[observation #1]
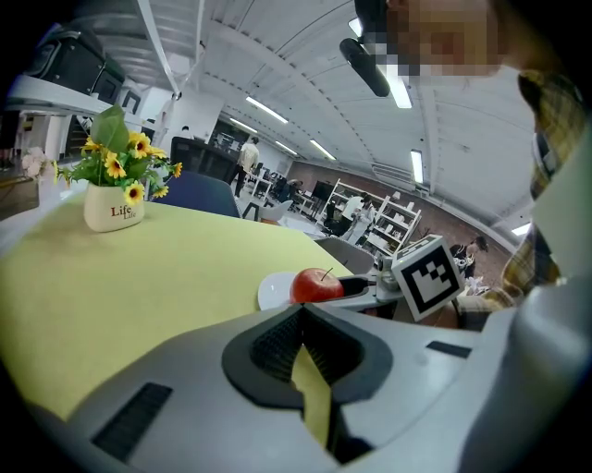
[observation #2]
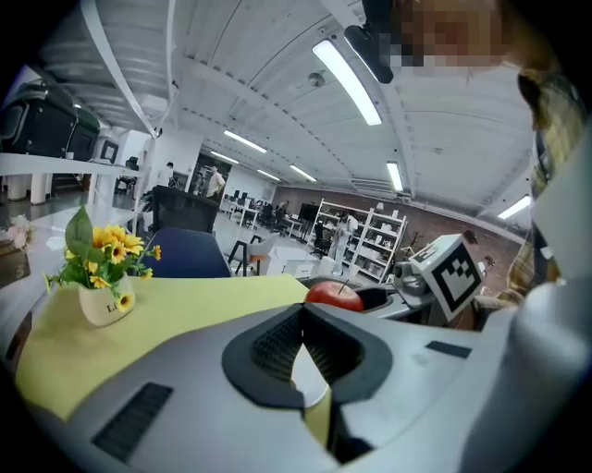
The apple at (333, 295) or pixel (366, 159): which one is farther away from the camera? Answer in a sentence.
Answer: For the apple at (333, 295) versus pixel (366, 159), the deeper object is pixel (366, 159).
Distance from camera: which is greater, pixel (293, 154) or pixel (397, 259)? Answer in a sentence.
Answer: Checking pixel (293, 154) against pixel (397, 259), the farther from the camera turns out to be pixel (293, 154).
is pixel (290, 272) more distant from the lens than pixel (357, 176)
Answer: no
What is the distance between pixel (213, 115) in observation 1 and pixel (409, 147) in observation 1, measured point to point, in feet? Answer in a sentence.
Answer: As the crow flies, pixel (213, 115) in observation 1 to pixel (409, 147) in observation 1 is 19.6 ft.
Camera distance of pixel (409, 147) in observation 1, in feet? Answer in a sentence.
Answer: Along the camera's viewing axis, pixel (409, 147) in observation 1 is 7.4 ft out.
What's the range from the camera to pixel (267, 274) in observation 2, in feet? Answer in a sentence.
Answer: From the lens, pixel (267, 274) in observation 2 is about 6.1 ft away.
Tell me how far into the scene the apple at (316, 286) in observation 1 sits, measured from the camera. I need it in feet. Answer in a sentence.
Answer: Relative to the camera, the apple at (316, 286) in observation 1 sits at a depth of 0.6 ft.
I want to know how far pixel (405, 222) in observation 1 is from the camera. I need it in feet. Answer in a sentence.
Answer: From where the picture was taken, pixel (405, 222) in observation 1 is about 11.6 ft away.
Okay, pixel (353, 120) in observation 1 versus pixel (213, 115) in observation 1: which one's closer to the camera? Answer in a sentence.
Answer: Of pixel (353, 120) in observation 1 and pixel (213, 115) in observation 1, nearest the camera position is pixel (353, 120) in observation 1.
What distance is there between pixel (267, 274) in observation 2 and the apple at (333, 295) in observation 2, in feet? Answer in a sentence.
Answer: In the real scene, pixel (267, 274) in observation 2 and the apple at (333, 295) in observation 2 are separated by 6.0 ft, point to point.
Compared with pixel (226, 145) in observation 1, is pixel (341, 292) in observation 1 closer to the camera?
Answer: yes
